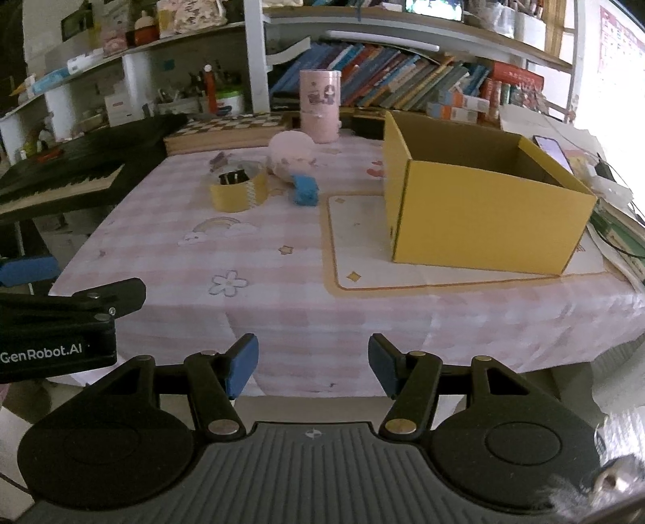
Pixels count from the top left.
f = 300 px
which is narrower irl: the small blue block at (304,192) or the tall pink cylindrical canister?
The small blue block.

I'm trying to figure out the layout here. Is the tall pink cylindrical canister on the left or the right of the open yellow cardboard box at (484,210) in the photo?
Left.

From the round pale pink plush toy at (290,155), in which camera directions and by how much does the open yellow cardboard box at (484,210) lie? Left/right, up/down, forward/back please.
Right: 0.195 m, down: 0.107 m and back: 0.163 m.

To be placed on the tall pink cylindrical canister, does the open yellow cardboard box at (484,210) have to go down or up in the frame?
Up.

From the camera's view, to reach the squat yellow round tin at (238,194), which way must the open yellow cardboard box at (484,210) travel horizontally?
Left.

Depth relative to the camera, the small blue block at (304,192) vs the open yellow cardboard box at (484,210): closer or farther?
Farther.

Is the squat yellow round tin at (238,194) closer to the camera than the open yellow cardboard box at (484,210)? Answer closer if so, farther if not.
Farther.

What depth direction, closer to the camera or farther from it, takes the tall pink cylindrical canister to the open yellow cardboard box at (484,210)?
Closer.

